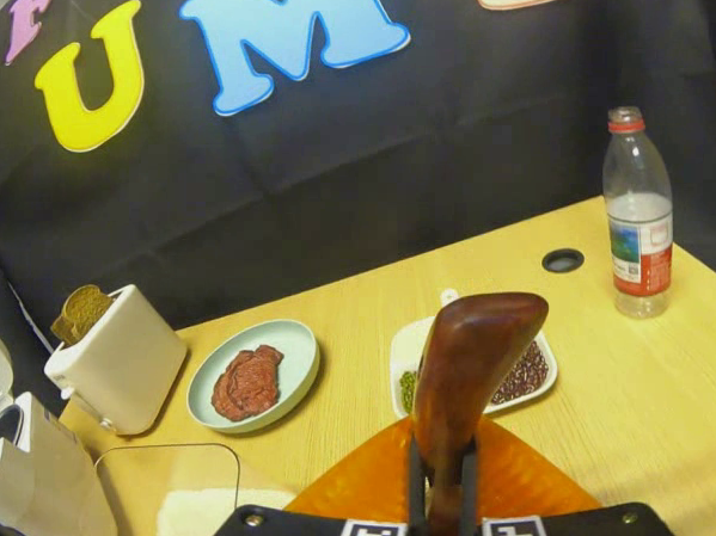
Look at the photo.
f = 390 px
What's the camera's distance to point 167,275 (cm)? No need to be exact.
73 cm
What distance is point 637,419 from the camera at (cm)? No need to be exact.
21 cm
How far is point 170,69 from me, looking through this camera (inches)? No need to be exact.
21 in
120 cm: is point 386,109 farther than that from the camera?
No
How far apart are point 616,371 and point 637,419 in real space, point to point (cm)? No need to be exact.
6 cm
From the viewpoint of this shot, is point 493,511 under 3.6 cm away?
No
